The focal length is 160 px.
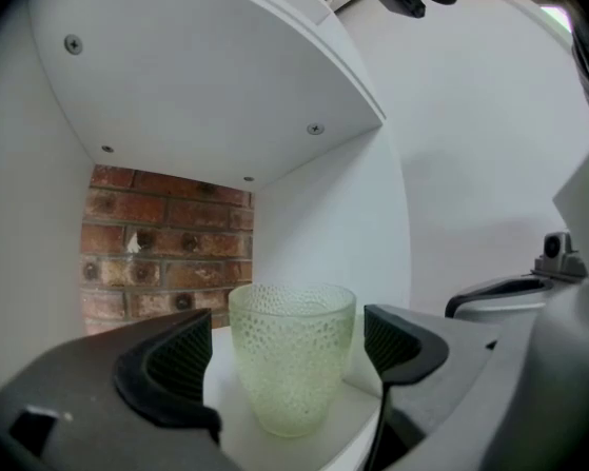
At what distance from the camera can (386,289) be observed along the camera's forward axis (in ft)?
0.366

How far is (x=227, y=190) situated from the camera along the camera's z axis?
1.061ft

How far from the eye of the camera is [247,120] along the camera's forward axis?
10.9cm

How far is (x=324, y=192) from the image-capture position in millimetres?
157

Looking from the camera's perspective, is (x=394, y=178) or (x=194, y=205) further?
(x=194, y=205)

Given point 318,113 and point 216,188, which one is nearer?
point 318,113

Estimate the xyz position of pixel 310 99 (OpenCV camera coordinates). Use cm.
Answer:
(1.1, -9.5, 9.1)

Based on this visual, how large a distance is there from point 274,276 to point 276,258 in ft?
0.085

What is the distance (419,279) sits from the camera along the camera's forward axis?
1.099ft

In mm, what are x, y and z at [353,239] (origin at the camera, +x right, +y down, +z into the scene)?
(50, 4, 131)

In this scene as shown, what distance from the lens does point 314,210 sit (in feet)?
0.544

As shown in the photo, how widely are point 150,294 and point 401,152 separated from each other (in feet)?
2.224

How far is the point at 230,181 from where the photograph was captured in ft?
0.739

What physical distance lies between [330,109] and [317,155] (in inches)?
2.36

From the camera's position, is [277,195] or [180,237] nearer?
[277,195]

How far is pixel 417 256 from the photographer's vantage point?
0.345 meters

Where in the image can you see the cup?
(293, 377)

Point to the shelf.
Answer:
(339, 414)
